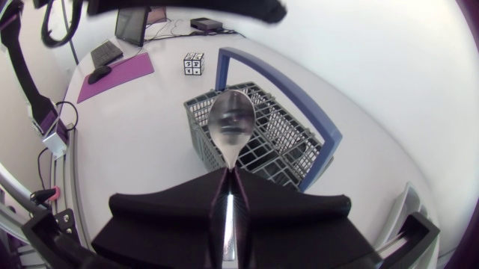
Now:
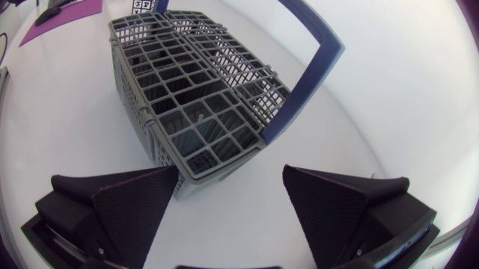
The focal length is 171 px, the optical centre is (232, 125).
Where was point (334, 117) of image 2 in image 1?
[372, 136]
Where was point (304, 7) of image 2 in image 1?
[317, 118]
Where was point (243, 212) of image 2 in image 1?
hidden
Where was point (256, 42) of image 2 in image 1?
[295, 81]
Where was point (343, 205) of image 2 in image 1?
on the gripper
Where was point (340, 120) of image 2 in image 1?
[377, 138]
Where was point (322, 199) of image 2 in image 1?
on the gripper
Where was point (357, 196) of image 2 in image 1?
on the gripper
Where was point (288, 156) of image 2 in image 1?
[332, 181]
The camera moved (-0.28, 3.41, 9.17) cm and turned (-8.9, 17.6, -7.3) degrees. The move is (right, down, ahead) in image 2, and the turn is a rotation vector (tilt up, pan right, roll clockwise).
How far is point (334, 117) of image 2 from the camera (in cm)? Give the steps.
Same point in image 1: (372, 136)
Lens distortion: too large to triangulate
Depth by eye: about 45.2 cm
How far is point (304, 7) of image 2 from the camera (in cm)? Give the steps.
Same point in image 1: (317, 118)
Lens distortion: too large to triangulate
Depth by eye: about 6.2 cm
